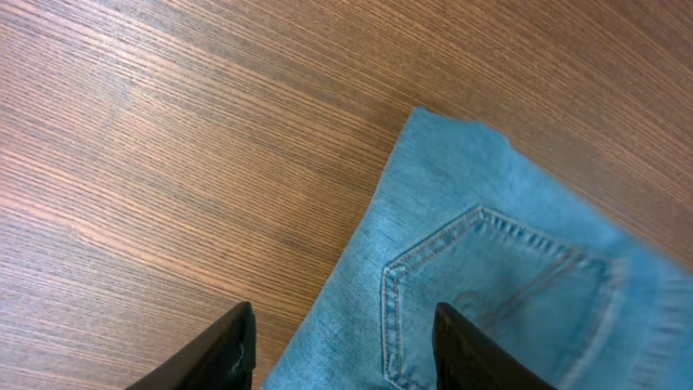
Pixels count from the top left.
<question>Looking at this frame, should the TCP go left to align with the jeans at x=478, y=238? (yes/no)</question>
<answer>no</answer>
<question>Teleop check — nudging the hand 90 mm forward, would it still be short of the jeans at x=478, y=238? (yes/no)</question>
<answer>yes</answer>
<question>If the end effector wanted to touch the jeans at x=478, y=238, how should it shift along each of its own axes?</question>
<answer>right: 94 mm, down: 67 mm, forward: 143 mm</answer>
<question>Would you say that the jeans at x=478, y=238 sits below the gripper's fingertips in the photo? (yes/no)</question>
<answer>no</answer>
